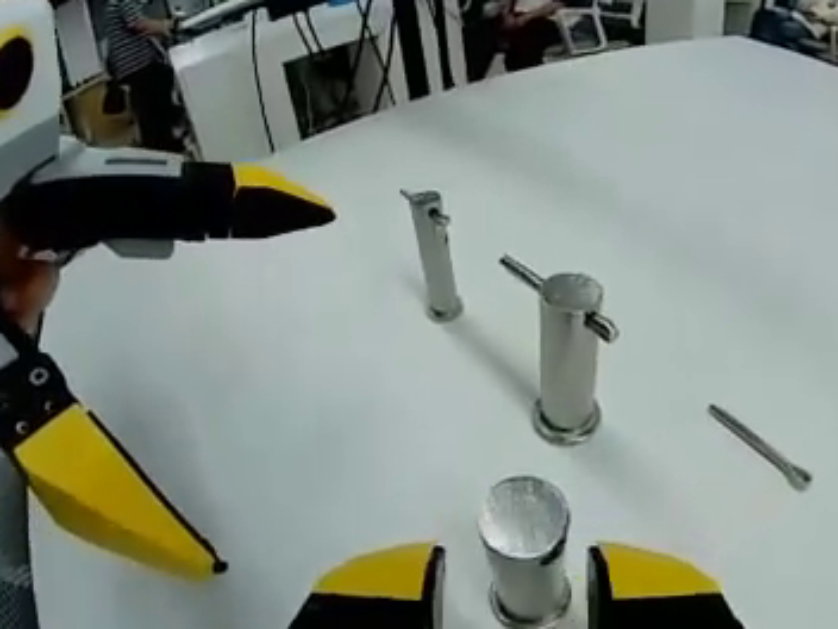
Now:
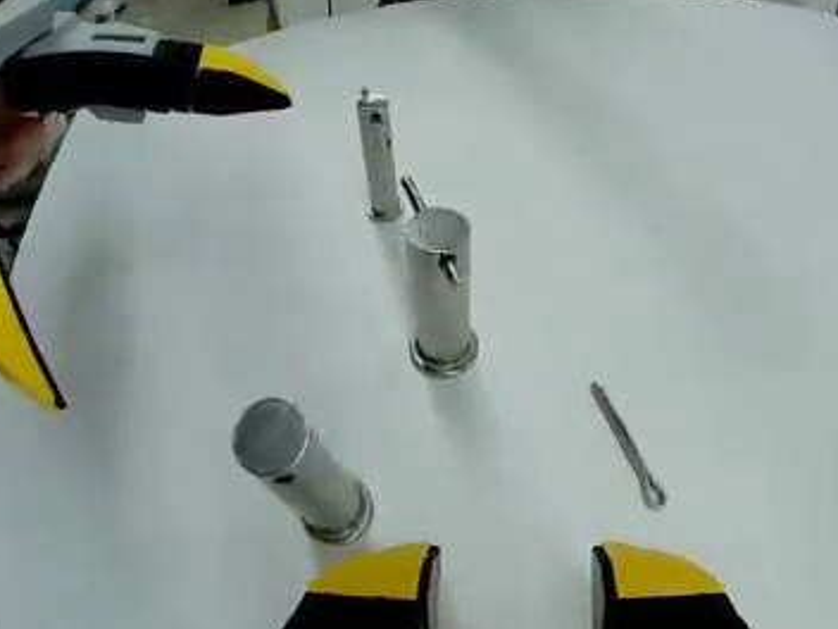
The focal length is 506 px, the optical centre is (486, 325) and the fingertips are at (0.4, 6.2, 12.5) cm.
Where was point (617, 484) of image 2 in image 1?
[767, 480]
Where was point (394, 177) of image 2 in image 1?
[450, 275]
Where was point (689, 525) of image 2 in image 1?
out of view
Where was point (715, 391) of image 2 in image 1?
[805, 380]
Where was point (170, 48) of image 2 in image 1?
[196, 170]
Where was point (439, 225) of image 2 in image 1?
[572, 287]
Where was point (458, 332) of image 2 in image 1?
[584, 397]
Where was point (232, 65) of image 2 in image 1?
[267, 181]
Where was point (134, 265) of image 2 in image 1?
[184, 421]
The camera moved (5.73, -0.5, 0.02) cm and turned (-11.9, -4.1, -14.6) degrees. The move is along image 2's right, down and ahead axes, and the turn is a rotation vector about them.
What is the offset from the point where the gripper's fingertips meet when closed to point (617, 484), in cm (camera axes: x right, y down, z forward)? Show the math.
In image 1: (767, 480)
Lens distortion: too large to triangulate
Depth by eye ≈ 16.7 cm
Right of the camera ≈ 4.6 cm
Down from the camera ≈ 5.6 cm
Offset = (right, down, depth) − fingertips = (4.6, 5.6, 16.7) − (0.4, 6.2, 12.5) = (4.2, -0.6, 4.2) cm
Between the fingers? no
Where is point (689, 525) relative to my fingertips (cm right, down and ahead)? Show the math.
In image 1: out of view, so can't triangulate
Depth by eye ≈ 15.7 cm
Right of the camera ≈ 7.1 cm
Down from the camera ≈ 7.0 cm
Offset = (right, down, depth) − fingertips = (7.1, 7.0, 15.7) − (0.4, 6.2, 12.5) = (6.7, 0.8, 3.2) cm
Between the fingers? no
